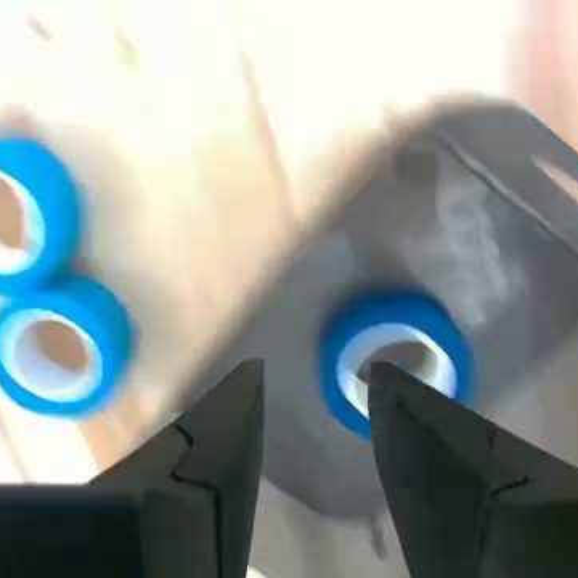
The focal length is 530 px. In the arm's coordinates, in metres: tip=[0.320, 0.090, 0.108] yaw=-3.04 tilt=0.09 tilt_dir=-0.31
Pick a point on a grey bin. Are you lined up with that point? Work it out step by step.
Grey bin: pixel (511, 257)
Where the gripper would land: (320, 249)
Gap right in the image: about 0.079 m
Gap up in the image: about -0.002 m
Image right, in the arm's axes = (cos(yaw), sin(yaw)) = (cos(-3.04), sin(-3.04)) = (-0.995, -0.101)
Image up, in the arm's axes = (-sin(yaw), cos(yaw)) = (0.101, -0.995)
Move = gap right * image right + gap up * image up = 0.079 * (-0.995, -0.101) + (-0.002) * (0.101, -0.995) = (-0.079, -0.006) m
Target = tip + move = (0.320, 0.090) + (-0.079, -0.006) = (0.241, 0.084) m
Length of the move = sqrt((-0.079)^2 + (-0.006)^2) = 0.079 m
Lined up (within 0.02 m)? 0.079 >= 0.02, so no
